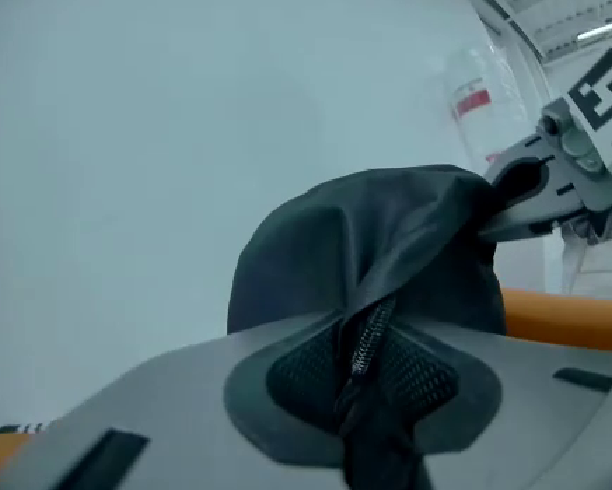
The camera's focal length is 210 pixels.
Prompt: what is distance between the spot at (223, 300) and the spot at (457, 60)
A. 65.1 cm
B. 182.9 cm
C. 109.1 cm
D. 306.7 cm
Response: C

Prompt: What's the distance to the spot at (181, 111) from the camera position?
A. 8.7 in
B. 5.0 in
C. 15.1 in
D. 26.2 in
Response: C

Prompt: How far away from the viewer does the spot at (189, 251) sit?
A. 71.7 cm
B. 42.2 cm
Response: B

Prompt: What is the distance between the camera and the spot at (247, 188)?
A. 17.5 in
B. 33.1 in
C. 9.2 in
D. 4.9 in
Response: A

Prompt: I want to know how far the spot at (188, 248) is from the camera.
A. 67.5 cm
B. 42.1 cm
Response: B

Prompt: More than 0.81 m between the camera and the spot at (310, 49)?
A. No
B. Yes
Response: A

